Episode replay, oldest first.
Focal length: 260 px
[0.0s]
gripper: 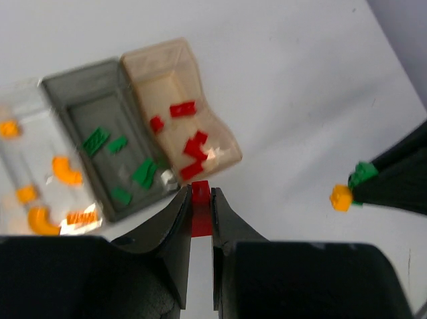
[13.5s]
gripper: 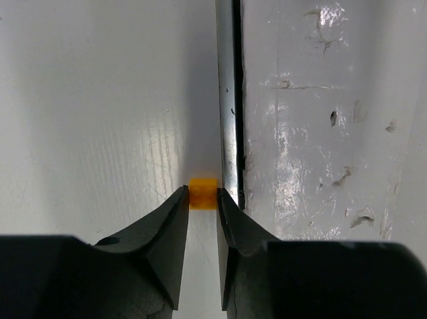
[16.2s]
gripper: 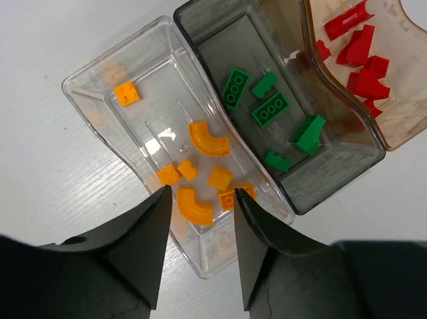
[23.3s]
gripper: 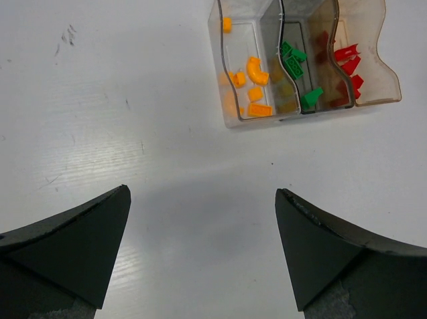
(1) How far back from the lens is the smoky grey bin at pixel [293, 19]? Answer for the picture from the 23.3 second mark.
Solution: 39.4 cm.
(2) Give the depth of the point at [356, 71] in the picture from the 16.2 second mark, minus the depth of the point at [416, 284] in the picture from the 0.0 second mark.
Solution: -19.4 cm.
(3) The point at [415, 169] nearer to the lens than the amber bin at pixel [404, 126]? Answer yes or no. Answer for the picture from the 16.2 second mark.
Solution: No.
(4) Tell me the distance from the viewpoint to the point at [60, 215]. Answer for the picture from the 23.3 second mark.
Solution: 9.8 cm.
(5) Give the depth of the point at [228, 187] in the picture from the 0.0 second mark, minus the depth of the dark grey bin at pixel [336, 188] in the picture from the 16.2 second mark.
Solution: 17.6 cm.
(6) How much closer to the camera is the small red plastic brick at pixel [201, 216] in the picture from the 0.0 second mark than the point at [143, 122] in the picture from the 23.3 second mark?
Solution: 18.5 cm.
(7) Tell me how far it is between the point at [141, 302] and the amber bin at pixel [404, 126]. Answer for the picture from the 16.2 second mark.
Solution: 21.9 cm.
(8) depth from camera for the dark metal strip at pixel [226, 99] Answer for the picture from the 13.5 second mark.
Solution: 14.1 cm.
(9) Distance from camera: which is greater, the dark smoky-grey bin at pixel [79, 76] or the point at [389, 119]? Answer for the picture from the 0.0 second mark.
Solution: The point at [389, 119].
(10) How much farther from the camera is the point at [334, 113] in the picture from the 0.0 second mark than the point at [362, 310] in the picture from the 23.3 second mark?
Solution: 37.8 cm.
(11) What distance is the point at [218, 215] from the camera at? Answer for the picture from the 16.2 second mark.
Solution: 24.4 cm.
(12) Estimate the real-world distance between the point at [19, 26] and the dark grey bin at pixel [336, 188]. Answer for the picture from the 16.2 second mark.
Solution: 27.5 cm.
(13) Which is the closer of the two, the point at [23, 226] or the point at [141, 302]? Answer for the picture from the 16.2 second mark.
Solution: The point at [141, 302].
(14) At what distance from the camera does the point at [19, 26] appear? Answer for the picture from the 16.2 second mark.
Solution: 20.8 cm.
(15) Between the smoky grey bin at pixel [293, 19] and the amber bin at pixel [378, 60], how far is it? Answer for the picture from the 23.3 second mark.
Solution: 13.7 cm.
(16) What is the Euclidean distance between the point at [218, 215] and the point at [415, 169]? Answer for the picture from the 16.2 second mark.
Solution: 20.6 cm.
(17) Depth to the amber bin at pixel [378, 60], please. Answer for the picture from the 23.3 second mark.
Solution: 37.8 cm.
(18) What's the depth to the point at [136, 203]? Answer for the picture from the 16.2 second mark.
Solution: 23.5 cm.
